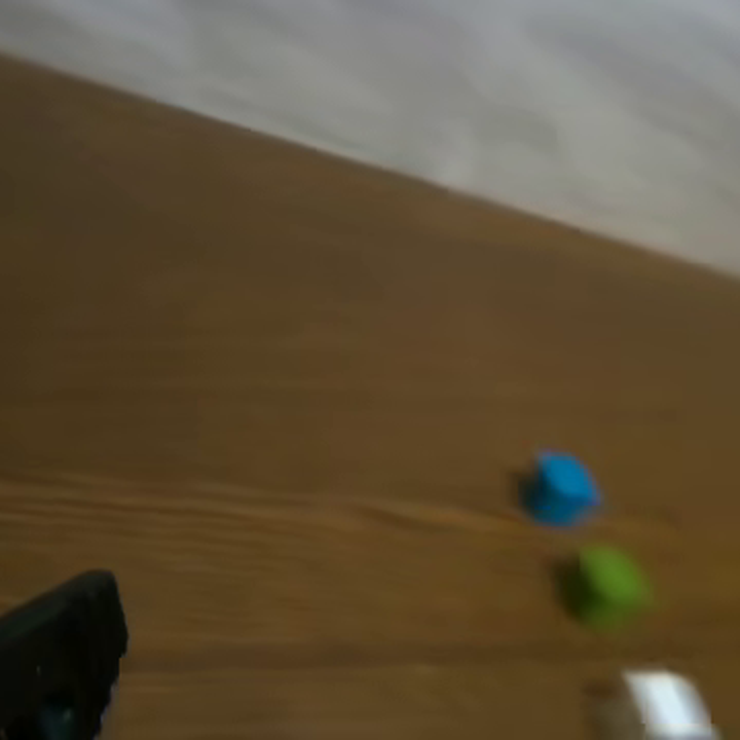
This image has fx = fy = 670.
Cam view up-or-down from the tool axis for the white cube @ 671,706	down
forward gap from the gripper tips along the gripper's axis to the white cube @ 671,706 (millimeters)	123
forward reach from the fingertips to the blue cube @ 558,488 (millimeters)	222
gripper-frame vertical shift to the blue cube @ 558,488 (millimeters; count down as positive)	+139
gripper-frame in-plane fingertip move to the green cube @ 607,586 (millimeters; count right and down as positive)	+71, +156
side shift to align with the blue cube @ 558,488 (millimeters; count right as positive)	+52
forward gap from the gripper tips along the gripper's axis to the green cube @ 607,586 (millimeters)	169
